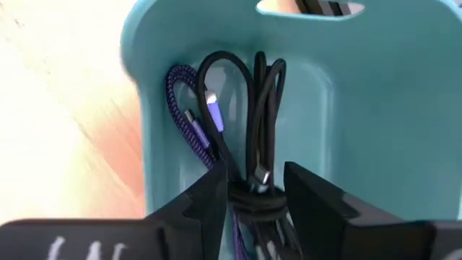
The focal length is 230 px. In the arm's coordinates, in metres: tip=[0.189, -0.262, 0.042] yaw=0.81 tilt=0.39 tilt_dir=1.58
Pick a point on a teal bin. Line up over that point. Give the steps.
Teal bin: pixel (369, 122)
Spot straight below the gripper: (246, 166)
Error right in the image ≈ 0.083 m
Error up in the image ≈ 0.021 m
Image right, in the arm's axes = (cos(yaw), sin(yaw)) = (cos(0.81), sin(0.81)) = (0.689, 0.724)
Image up, in the arm's axes = (-sin(yaw), cos(yaw)) = (-0.724, 0.689)
Move = error right · image right + error up · image up = 0.083 · (0.689, 0.724) + 0.021 · (-0.724, 0.689) = (0.042, 0.075) m
Goal = tip + move = (0.189, -0.262) + (0.042, 0.075) = (0.231, -0.187) m
Distance to move = √(0.042² + 0.075²) = 0.086 m
Lined up before moving (within 0.02 m)? 0.086 ≥ 0.02, so no
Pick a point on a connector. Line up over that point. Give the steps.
Connector: pixel (211, 96)
Spot straight below the gripper: (246, 166)
Error right in the image ≈ -0.014 m
Error up in the image ≈ 0.036 m
Image right, in the arm's axes = (cos(yaw), sin(yaw)) = (cos(0.81), sin(0.81)) = (0.689, 0.724)
Image up, in the arm's axes = (-sin(yaw), cos(yaw)) = (-0.724, 0.689)
Move = error right · image right + error up · image up = -0.014 · (0.689, 0.724) + 0.036 · (-0.724, 0.689) = (-0.036, 0.015) m
Goal = tip + move = (0.189, -0.262) + (-0.036, 0.015) = (0.153, -0.247) m
Distance to move = √((-0.036)² + 0.015²) = 0.039 m
Lined up before moving (within 0.02 m)? 0.039 ≥ 0.02, so no
